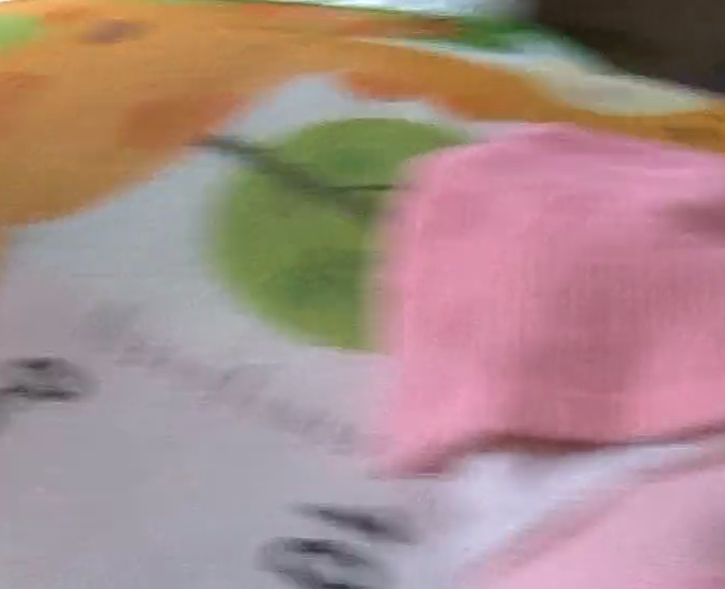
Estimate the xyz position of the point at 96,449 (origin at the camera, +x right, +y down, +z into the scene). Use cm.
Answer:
(-7.0, 3.8, 20.1)

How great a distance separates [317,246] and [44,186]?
0.106 m

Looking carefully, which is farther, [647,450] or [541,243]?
[541,243]

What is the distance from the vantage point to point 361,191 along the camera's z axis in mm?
309

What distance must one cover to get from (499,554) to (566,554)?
0.014 meters

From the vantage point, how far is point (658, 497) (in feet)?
0.442

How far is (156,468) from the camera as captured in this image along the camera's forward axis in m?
0.198

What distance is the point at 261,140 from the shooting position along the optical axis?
12.71 inches

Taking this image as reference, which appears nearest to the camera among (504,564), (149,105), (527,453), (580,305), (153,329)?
(504,564)

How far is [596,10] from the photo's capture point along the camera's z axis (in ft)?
5.911

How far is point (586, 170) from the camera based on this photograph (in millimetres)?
233

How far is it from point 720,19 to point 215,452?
1.943m

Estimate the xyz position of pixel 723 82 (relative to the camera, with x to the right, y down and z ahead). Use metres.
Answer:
(0.545, -0.351, 1.148)

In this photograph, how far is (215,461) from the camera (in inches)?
7.95

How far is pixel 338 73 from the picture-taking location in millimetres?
371

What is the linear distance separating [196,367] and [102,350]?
30mm

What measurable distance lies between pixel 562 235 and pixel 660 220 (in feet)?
0.089

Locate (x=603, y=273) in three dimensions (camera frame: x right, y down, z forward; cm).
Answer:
(5.7, -0.6, 18.7)

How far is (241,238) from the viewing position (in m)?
0.279

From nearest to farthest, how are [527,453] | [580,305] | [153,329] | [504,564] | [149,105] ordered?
[504,564], [527,453], [580,305], [153,329], [149,105]

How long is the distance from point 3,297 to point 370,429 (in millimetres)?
127

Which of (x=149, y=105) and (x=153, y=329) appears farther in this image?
(x=149, y=105)

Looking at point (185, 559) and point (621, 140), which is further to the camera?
point (621, 140)
